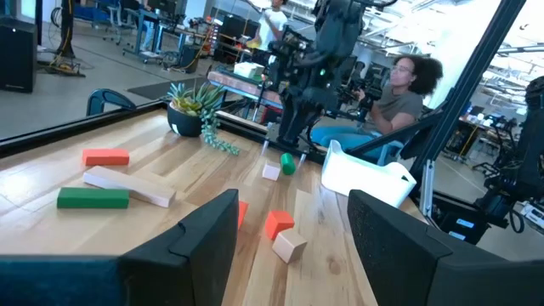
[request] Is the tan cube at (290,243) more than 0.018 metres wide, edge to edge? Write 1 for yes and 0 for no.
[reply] 1
